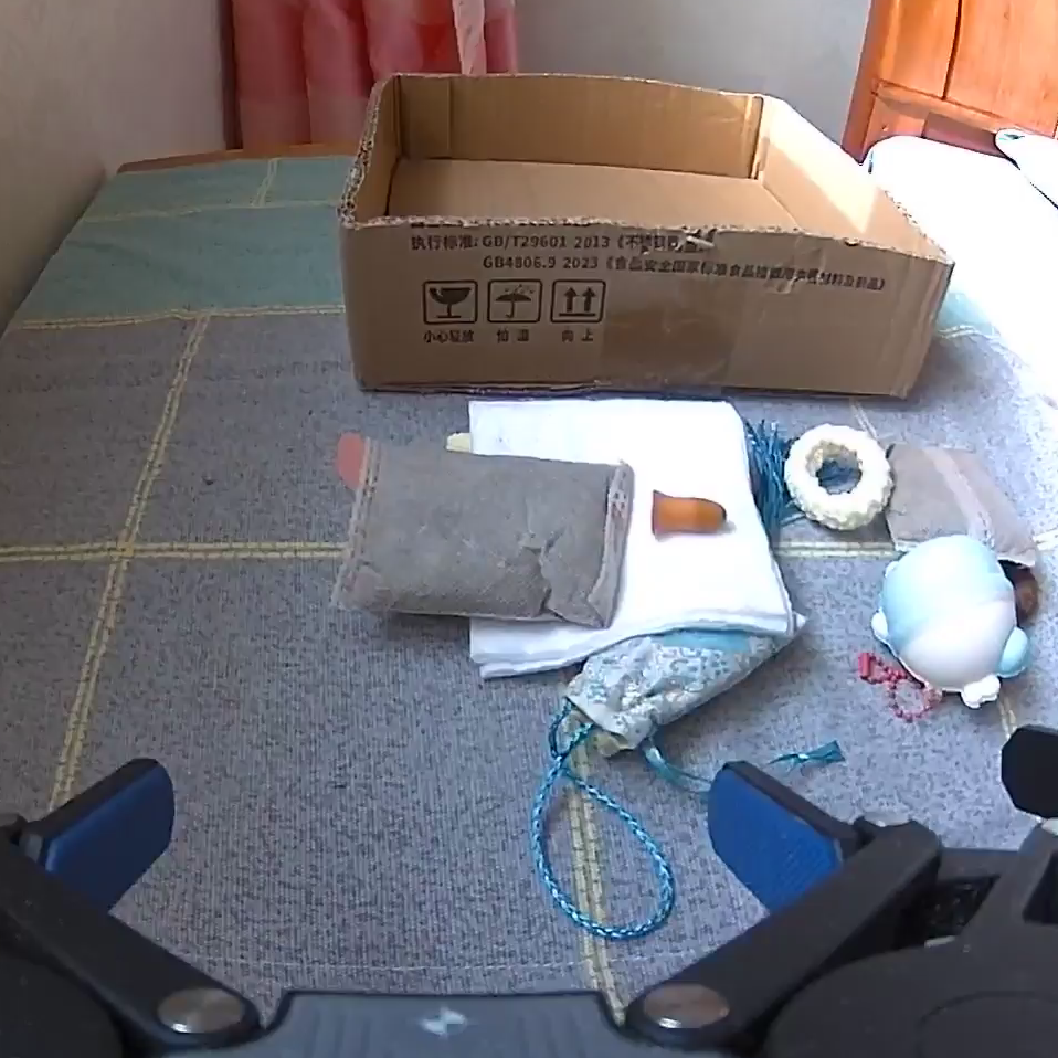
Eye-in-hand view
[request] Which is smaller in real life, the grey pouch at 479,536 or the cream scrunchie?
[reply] the cream scrunchie
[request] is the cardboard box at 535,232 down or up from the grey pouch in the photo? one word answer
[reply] up
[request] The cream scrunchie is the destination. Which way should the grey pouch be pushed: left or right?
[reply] right
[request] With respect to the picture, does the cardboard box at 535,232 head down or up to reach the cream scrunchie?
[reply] down
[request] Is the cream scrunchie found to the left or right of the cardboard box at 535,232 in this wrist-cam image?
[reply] right
